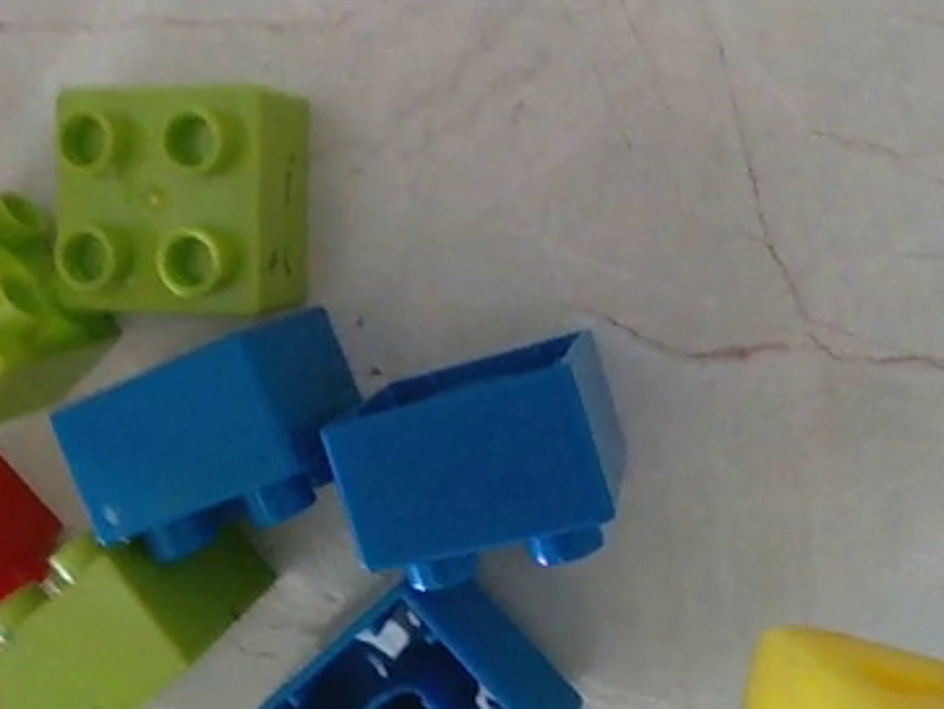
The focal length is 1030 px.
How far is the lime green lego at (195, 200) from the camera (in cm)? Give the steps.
Real size ≈ 3.5 cm
Opposite edges: (58, 200), (306, 200)
Size in pixels = 306 − 58 = 248 px
Distance from the camera = focal length × real size ÷ size in pixels = 1030 × 3.5 ÷ 248 = 14.5 cm
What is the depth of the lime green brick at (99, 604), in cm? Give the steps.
Real size ≈ 2.3 cm
Opposite edges: (58, 552), (165, 688)
Size in pixels = √((165 − 58)² + (688 − 552)²) = 173 px
Distance from the camera = focal length × real size ÷ size in pixels = 1030 × 2.3 ÷ 173 = 13.7 cm
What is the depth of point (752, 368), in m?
0.14
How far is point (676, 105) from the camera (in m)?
0.14
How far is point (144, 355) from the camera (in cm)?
16.6
